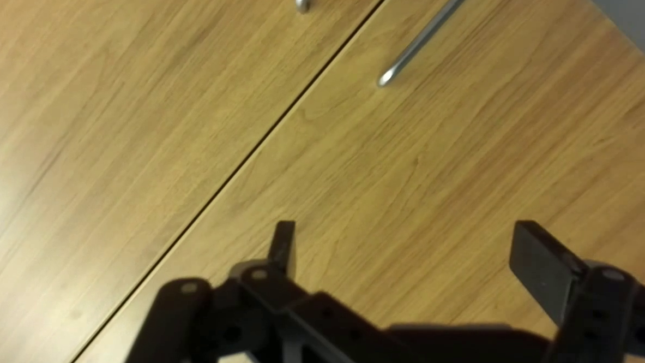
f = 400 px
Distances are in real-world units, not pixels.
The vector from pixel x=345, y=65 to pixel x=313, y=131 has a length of 5 centimeters.
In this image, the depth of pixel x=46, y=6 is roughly 30 centimeters.
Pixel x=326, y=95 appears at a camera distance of 29 centimeters.
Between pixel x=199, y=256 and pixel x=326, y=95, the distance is 16 centimeters.
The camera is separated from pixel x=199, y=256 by 32 centimeters.
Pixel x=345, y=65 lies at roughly 29 centimeters from the camera.
